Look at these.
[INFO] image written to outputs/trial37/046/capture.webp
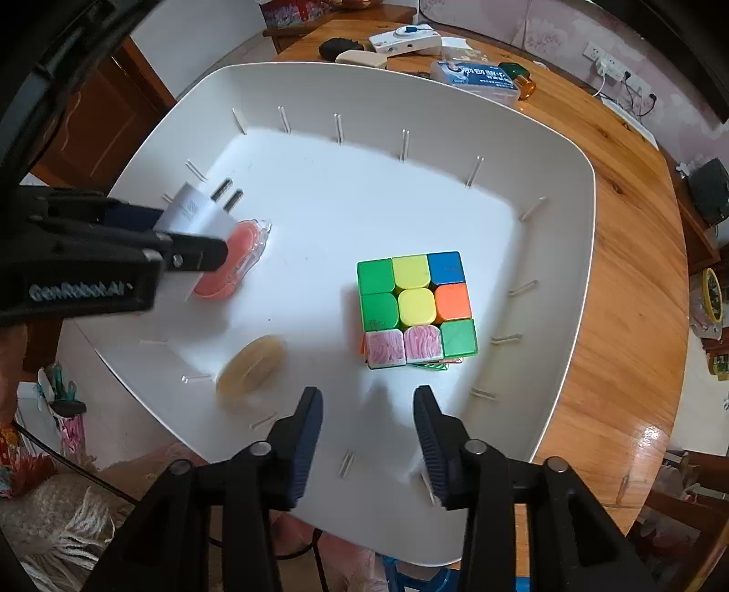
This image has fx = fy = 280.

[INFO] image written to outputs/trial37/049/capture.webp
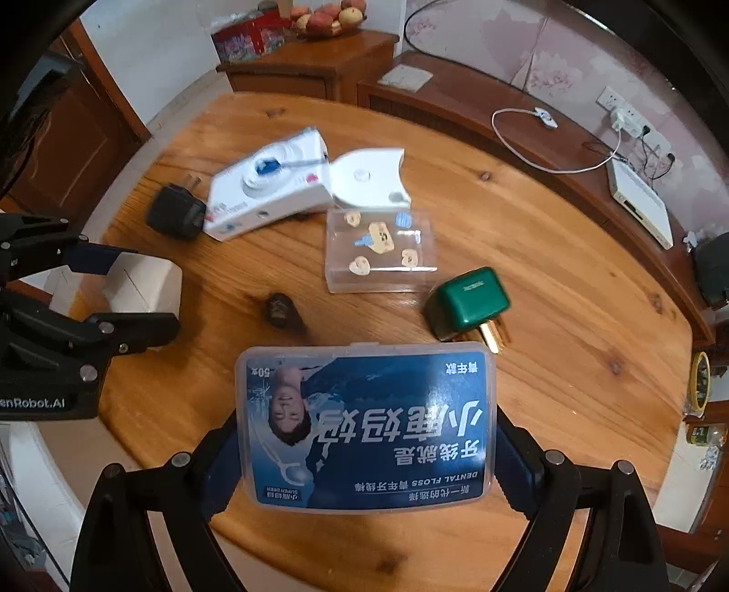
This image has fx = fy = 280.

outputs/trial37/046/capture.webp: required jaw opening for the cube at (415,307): 1.7 cm.
